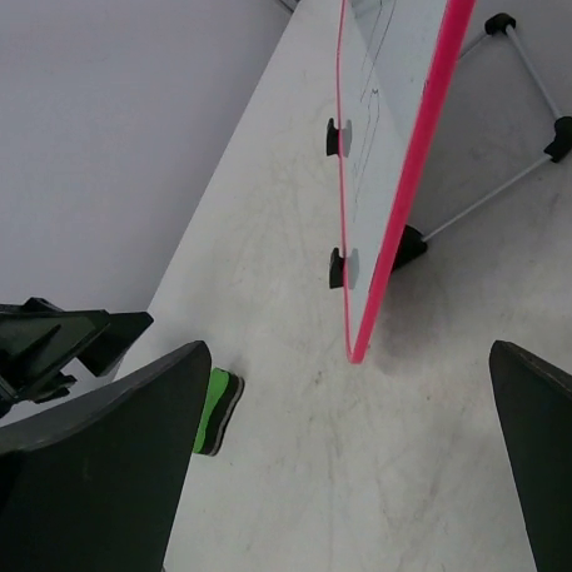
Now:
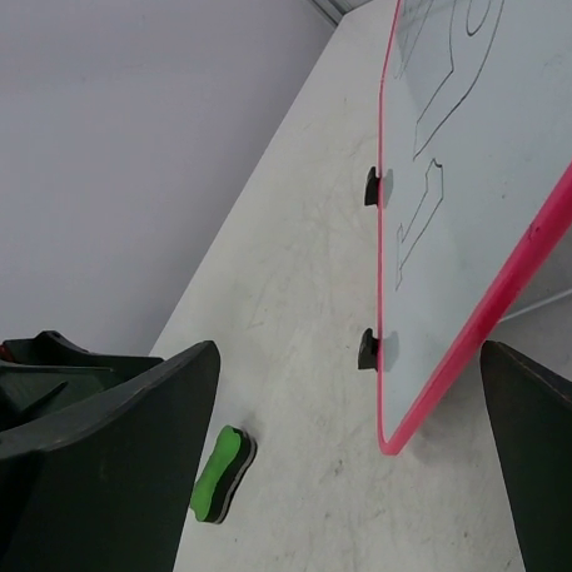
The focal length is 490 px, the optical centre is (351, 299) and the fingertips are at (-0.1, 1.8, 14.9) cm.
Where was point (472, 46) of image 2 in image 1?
out of view
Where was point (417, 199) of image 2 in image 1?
[363, 132]
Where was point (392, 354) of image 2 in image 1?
[355, 269]
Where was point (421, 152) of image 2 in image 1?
[366, 89]
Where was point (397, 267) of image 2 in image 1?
[354, 199]
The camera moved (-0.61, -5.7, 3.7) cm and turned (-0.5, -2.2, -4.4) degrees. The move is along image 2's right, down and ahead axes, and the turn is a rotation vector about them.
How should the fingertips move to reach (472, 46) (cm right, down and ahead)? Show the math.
In image 1: out of view, so can't triangulate
Depth by eye ≈ 18.6 cm
Right of the camera = (x − centre x) × depth ÷ focal length = (472 − 351) × 18.6 ÷ 490 = 4.6 cm
Down from the camera = (y − centre y) × depth ÷ focal length = (46 − 299) × 18.6 ÷ 490 = -9.6 cm
Offset = (right, down, depth) − fingertips = (4.6, -9.6, 18.6) − (-0.1, 1.8, 14.9) = (4.7, -11.4, 3.7) cm
Would closing now pinch that exact spot? no
